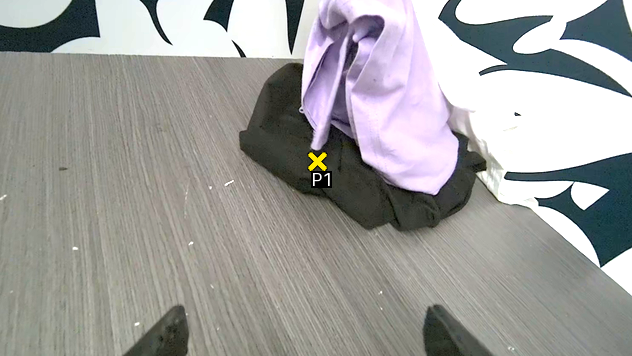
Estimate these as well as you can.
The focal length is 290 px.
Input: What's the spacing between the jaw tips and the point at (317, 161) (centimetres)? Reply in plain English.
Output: 19.4 centimeters from the fingertips.
